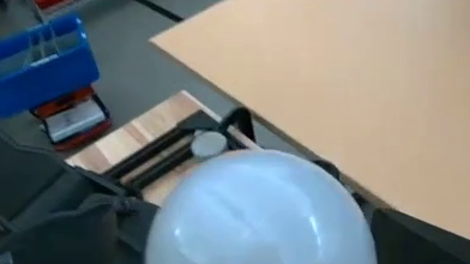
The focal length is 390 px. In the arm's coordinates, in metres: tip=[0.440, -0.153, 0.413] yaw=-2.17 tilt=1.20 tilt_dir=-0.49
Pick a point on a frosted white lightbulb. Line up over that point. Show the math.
Frosted white lightbulb: at (261, 252)
Where the gripper would land: (246, 218)
Gap right in the image ≈ 0.004 m
Gap up in the image ≈ -0.019 m
Image right, in the arm's axes = (cos(yaw), sin(yaw)) = (cos(-2.17), sin(-2.17)) = (-0.564, -0.826)
Image up, in the arm's axes = (-sin(yaw), cos(yaw)) = (0.826, -0.564)
Move = gap right × image right + gap up × image up = 0.004 × (-0.564, -0.826) + (-0.019) × (0.826, -0.564) = (-0.018, 0.007) m
Target = tip + move = (0.440, -0.153) + (-0.018, 0.007) = (0.422, -0.146) m
Length of the move = √((-0.018)² + 0.007²) = 0.019 m
Lined up before the move (within 0.02 m)? 0.019 < 0.02, so yes
